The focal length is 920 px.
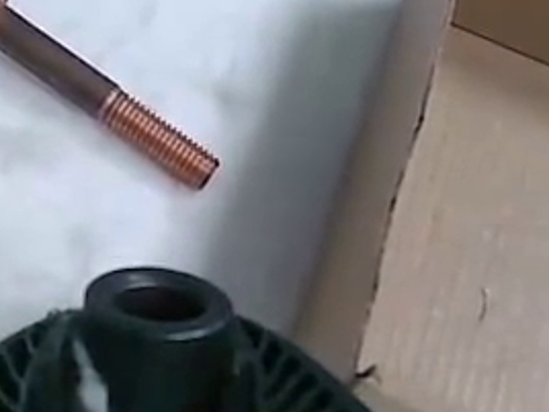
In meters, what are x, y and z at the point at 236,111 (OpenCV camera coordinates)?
(-0.009, -0.023, 0.226)

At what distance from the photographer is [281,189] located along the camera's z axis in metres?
0.218

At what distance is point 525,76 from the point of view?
0.847ft

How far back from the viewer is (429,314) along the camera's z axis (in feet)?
0.691

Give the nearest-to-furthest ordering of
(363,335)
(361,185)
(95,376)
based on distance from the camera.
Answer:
(95,376) → (363,335) → (361,185)

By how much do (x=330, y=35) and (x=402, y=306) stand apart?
79 mm

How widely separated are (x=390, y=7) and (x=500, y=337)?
99 mm

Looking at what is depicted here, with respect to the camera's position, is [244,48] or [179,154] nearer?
[179,154]

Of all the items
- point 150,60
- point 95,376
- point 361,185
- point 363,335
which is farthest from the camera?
point 150,60

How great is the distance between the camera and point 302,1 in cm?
25.1

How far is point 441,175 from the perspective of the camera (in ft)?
0.764

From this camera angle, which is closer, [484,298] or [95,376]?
[95,376]

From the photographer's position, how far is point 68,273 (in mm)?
190

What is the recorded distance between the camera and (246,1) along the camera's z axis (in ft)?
0.805

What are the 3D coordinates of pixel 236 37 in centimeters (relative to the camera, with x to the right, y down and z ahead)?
(-1.0, -4.3, 23.8)

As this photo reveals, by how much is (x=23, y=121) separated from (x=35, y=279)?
0.040 metres

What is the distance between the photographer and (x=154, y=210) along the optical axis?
0.205m

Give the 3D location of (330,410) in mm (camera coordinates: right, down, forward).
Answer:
(6, 24, 107)

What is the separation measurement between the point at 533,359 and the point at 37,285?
0.111 meters

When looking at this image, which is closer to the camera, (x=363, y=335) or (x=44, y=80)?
(x=363, y=335)

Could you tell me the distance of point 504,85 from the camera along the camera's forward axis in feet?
0.834

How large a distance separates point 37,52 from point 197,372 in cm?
12.1

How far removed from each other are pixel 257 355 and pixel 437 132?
13.8 cm
